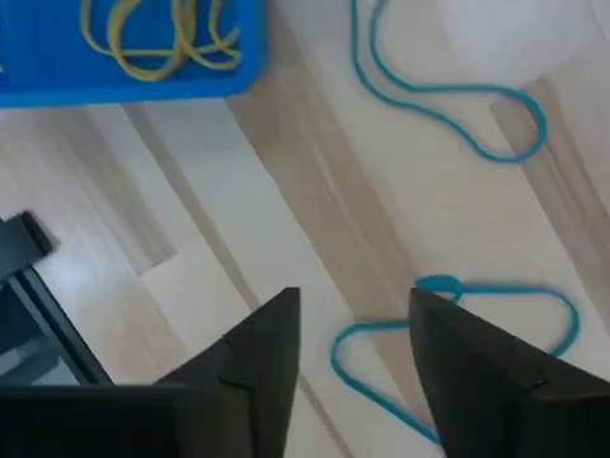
**Question:** What is the fingertip distance to the blue bin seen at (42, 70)?
**Answer:** 7.2 inches

